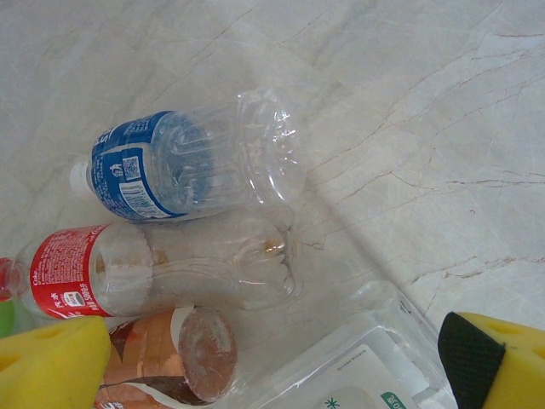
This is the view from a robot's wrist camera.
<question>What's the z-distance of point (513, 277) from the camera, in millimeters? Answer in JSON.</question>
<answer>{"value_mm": 191}</answer>
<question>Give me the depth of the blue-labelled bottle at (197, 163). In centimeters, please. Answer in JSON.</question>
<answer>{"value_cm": 17.0}</answer>
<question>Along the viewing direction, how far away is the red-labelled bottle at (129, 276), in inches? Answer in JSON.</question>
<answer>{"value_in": 7.9}</answer>
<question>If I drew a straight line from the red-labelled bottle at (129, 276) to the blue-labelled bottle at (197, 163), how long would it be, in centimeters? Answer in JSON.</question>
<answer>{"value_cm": 8.6}</answer>
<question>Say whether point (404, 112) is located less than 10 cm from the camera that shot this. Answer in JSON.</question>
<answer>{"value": false}</answer>
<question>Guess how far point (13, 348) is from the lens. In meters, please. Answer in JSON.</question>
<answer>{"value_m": 0.071}</answer>
